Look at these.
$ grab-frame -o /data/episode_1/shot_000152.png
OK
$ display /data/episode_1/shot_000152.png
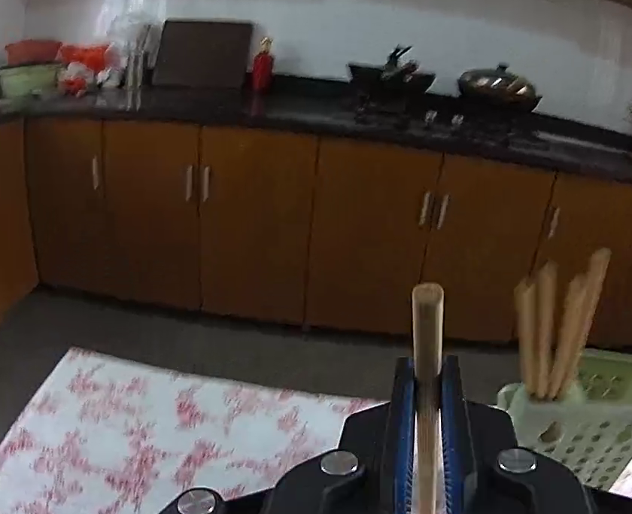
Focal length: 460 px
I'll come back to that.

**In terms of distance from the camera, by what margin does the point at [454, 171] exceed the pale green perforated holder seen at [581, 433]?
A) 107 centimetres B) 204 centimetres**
A) 107 centimetres

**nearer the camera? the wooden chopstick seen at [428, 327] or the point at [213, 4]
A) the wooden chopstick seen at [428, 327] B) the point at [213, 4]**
A) the wooden chopstick seen at [428, 327]

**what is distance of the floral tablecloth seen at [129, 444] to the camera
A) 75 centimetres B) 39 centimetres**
B) 39 centimetres

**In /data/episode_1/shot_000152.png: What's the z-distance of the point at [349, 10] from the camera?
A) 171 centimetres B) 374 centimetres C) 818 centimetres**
A) 171 centimetres

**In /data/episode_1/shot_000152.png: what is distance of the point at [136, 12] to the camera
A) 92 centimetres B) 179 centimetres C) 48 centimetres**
B) 179 centimetres

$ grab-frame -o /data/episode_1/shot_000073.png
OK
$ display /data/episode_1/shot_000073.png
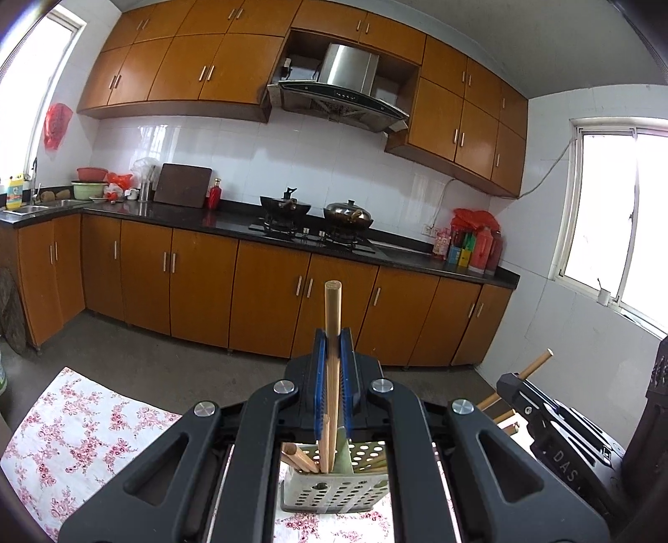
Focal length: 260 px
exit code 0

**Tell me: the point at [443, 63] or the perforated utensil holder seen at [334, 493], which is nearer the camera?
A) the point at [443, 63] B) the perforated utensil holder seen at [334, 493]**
B) the perforated utensil holder seen at [334, 493]

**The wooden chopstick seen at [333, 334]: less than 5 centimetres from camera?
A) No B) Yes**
A) No

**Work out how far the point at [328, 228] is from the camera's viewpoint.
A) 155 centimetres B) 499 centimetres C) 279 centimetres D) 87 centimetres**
A) 155 centimetres

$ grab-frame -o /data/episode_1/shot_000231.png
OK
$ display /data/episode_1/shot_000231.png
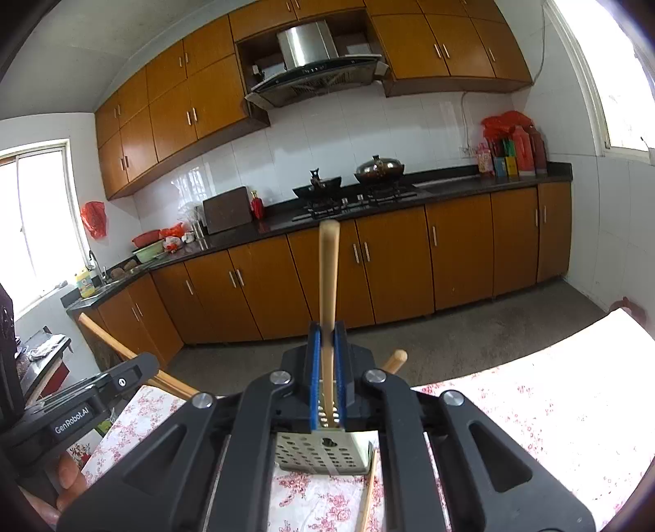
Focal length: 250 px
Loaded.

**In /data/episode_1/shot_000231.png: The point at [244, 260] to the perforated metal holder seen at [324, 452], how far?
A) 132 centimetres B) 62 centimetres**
A) 132 centimetres

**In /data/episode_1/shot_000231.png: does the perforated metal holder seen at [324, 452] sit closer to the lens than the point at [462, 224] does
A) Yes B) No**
A) Yes

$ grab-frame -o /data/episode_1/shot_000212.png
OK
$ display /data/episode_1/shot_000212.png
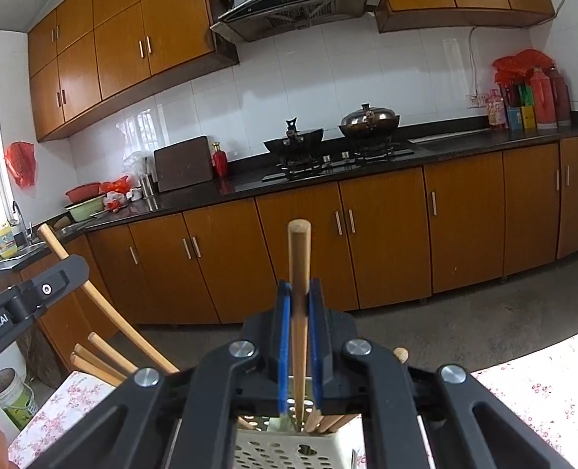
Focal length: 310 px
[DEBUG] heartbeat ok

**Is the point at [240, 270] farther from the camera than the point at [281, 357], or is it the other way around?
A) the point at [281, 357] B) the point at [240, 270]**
B) the point at [240, 270]

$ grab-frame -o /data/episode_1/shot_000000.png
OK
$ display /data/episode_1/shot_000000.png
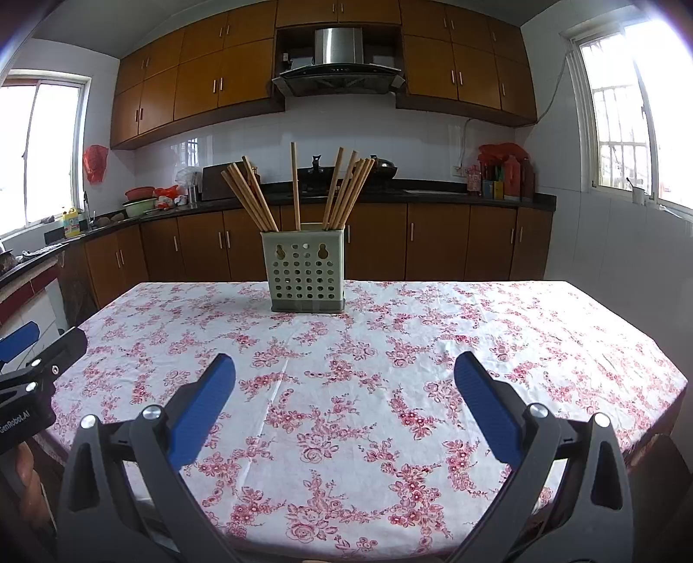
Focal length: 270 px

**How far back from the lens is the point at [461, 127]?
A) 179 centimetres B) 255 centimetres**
A) 179 centimetres

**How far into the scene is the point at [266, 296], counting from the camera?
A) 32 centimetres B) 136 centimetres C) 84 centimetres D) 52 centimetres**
D) 52 centimetres

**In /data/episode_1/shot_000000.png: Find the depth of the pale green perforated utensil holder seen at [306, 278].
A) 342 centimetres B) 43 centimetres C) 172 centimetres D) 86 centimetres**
B) 43 centimetres

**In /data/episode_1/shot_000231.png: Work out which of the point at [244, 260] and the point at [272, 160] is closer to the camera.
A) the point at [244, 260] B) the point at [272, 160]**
A) the point at [244, 260]

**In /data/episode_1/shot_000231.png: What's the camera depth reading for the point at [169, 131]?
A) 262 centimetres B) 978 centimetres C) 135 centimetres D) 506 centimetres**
C) 135 centimetres

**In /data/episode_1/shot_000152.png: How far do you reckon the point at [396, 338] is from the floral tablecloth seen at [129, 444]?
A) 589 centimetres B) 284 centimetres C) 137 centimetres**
C) 137 centimetres

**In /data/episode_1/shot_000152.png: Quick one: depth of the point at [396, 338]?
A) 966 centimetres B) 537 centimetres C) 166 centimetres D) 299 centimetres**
C) 166 centimetres

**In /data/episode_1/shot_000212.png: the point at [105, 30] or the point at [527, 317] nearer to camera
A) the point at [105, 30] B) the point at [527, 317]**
B) the point at [527, 317]

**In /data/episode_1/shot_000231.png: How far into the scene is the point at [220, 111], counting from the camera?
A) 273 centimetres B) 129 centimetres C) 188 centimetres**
B) 129 centimetres

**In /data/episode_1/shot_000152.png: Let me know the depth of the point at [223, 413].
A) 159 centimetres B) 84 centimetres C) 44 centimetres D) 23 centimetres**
C) 44 centimetres

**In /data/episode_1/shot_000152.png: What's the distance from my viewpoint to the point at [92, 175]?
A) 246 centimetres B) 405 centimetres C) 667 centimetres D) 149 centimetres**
D) 149 centimetres

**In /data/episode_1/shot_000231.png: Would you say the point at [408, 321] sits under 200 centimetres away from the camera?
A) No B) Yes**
B) Yes

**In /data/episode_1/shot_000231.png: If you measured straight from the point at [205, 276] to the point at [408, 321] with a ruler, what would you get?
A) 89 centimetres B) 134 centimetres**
B) 134 centimetres

